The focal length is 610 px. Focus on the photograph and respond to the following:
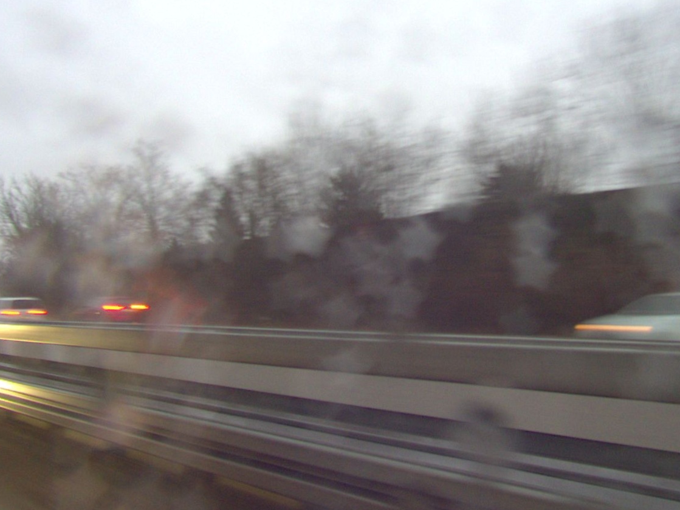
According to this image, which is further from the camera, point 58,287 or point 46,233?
point 46,233

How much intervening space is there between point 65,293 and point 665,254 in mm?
44661

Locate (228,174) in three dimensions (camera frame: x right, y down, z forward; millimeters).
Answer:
(-6468, -4542, 36376)

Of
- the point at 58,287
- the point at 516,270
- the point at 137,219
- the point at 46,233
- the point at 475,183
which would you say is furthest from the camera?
the point at 46,233

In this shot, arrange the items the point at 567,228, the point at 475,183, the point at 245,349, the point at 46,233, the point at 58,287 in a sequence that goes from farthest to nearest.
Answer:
the point at 46,233 > the point at 58,287 > the point at 475,183 > the point at 567,228 > the point at 245,349

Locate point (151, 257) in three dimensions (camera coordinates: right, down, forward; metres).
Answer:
(-12.68, 0.21, 42.08)

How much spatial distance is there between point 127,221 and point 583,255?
3330 cm

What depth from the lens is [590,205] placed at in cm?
2389

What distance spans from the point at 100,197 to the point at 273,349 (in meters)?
41.5

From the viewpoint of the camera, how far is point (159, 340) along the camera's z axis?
4432 mm

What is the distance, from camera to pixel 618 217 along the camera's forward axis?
2300 cm

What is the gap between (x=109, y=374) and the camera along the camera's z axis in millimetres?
12286

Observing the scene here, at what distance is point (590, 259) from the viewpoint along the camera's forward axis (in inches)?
767

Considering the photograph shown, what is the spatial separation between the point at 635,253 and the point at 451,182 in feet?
25.6

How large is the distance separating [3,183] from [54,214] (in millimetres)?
15748

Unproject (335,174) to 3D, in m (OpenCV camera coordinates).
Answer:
(-0.15, -3.59, 28.35)

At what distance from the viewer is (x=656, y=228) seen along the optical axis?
2139cm

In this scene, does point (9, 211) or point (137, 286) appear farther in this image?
point (9, 211)

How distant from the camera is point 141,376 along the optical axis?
1157 centimetres

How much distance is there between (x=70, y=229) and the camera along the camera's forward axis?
53118mm

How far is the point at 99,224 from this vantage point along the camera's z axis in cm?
4817

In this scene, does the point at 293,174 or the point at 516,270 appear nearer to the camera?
the point at 516,270

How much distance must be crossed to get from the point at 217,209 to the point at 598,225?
2169cm
